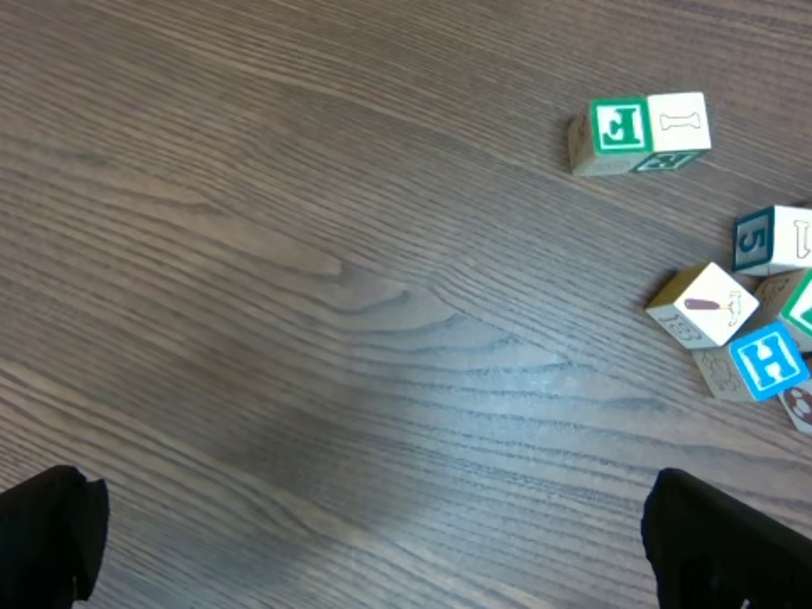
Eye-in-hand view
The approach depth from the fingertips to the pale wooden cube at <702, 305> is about 17 centimetres.
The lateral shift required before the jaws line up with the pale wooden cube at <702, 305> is 17 centimetres right.
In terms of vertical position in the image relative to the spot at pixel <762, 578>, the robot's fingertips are further up.
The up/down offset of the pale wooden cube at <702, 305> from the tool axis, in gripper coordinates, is 4 centimetres down.
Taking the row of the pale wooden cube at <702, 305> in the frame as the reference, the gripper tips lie below it.
